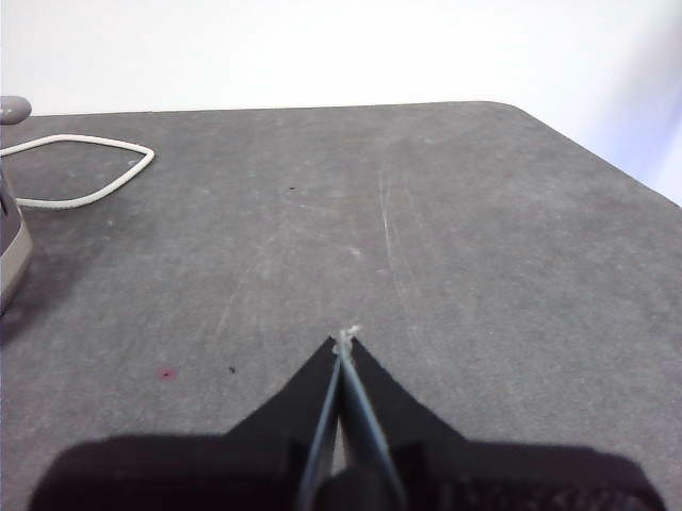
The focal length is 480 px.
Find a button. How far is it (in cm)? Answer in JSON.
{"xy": [12, 106], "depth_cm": 27.4}
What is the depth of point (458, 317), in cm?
32.8
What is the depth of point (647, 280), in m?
0.37
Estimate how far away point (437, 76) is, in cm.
74.3
